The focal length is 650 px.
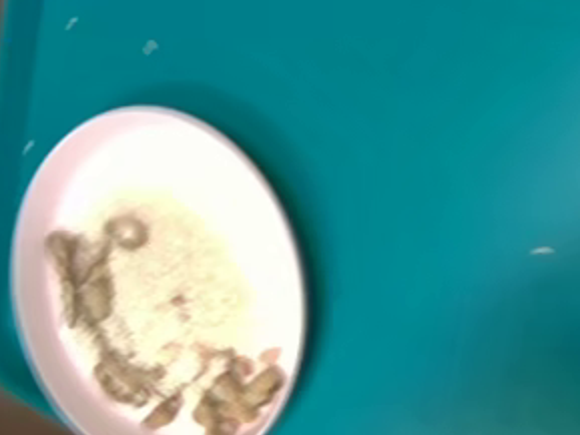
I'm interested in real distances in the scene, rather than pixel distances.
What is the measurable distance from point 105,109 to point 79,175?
0.04 metres

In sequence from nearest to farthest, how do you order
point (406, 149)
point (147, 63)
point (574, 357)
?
point (574, 357) < point (406, 149) < point (147, 63)

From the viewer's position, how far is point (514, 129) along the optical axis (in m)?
0.27

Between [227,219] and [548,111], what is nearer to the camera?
[548,111]

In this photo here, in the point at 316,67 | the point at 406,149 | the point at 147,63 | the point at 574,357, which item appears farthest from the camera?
the point at 147,63

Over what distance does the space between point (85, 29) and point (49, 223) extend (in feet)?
0.36

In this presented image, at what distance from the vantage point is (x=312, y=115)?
1.033 ft

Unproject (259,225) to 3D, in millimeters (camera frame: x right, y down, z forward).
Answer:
(-13, 4, 320)

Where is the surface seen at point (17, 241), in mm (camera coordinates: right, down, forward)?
(-153, 15, 400)

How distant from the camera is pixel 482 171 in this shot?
0.895 feet

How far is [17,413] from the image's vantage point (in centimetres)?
43.0

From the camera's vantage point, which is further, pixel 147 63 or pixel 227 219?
pixel 147 63

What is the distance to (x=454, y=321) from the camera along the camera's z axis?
0.28 metres

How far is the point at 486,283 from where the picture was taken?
0.27m

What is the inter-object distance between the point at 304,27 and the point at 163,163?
0.325 feet

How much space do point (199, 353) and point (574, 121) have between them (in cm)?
21.1

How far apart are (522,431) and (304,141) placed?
6.58 inches

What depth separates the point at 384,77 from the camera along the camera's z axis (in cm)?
29.6

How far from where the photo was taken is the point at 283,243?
311 millimetres

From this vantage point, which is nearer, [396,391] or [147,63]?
[396,391]

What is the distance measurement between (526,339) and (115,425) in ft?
0.76

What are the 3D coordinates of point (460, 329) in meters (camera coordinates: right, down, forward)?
(0.076, 0.050, 0.279)

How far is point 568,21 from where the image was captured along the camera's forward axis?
0.25m
